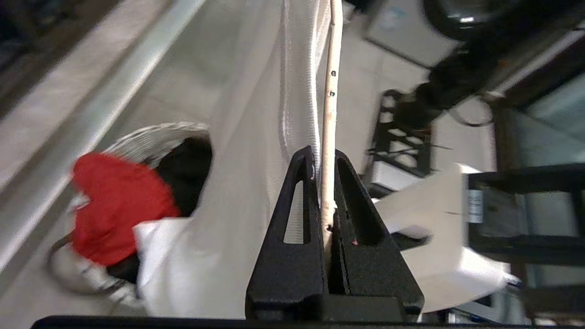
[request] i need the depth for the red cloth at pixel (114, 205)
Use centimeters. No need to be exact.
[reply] approximately 54 centimeters
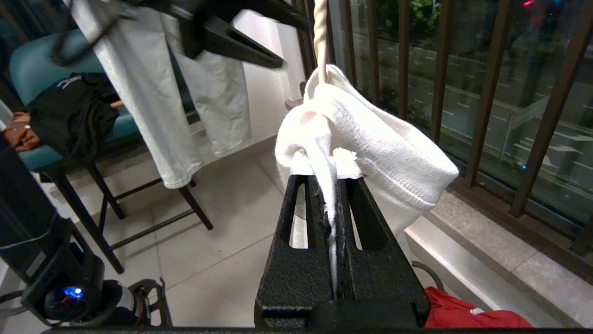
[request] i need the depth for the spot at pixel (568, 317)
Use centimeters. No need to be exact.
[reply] approximately 57 centimeters
